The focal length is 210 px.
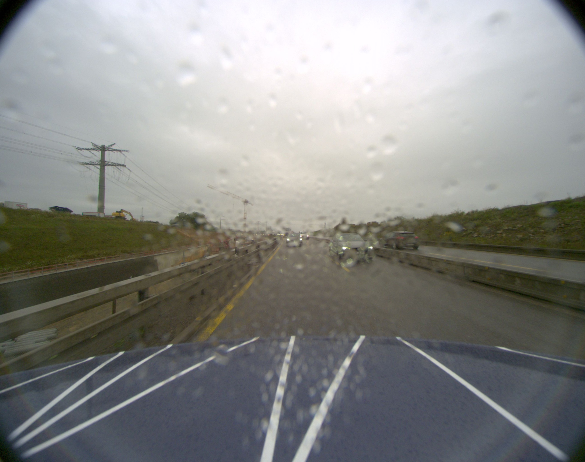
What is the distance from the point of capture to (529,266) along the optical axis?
887 cm

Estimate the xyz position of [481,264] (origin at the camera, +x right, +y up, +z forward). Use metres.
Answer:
(8.74, -1.45, 9.57)

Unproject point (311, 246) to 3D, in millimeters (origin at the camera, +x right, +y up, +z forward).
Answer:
(1970, -1490, 22661)

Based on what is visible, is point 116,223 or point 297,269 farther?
point 116,223

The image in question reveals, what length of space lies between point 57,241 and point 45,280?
13853mm

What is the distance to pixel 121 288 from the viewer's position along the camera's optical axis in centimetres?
4456

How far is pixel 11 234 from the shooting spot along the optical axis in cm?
3675

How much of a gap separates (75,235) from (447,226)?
73136mm

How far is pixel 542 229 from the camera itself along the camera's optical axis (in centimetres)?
1733

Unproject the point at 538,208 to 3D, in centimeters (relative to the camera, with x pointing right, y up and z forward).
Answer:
(2374, 238, 1993)

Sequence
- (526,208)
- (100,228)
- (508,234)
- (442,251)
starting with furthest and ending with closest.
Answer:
(100,228), (526,208), (508,234), (442,251)

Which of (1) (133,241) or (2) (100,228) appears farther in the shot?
(1) (133,241)

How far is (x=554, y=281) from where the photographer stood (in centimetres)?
625

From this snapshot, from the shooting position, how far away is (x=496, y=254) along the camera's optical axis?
12755 millimetres

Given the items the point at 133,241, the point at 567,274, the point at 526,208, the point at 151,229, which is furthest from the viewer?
the point at 151,229

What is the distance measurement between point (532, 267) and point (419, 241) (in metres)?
5.52

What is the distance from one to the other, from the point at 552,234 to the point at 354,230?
4517cm

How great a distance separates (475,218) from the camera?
1028 inches

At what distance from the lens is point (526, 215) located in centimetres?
2024

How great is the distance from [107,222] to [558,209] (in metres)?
89.1

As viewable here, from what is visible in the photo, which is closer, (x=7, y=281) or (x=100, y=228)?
(x=7, y=281)

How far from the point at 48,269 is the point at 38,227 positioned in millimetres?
17234

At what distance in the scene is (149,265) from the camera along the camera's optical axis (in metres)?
55.7
